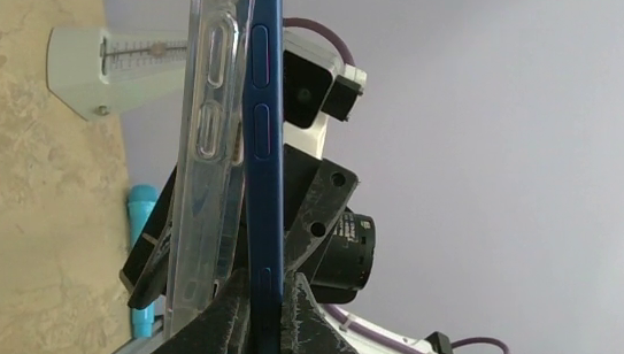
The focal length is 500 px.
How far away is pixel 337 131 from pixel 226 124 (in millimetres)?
676

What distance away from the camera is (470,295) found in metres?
0.789

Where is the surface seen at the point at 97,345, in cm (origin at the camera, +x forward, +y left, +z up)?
(61.9, 27.9, -21.8)

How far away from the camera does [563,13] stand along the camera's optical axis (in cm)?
78.3

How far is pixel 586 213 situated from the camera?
2.572 ft

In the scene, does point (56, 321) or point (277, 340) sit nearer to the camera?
point (277, 340)

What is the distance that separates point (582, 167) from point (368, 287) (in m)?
0.385

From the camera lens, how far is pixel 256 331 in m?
0.118

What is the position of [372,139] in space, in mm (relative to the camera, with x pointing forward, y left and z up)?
(794, -96, 59)

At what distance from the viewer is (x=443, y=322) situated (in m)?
0.789

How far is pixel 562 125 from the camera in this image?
78.4 cm

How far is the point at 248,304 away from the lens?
0.114 m

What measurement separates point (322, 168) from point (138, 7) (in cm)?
68.5

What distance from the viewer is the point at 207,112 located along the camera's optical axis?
12.3cm

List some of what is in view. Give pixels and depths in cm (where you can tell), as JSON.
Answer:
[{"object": "clear phone case", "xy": [209, 125]}, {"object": "blue-rimmed phone", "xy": [264, 125], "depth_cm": 11.4}]

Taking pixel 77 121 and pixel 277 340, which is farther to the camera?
pixel 77 121

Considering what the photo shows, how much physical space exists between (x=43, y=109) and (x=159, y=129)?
23.1 cm
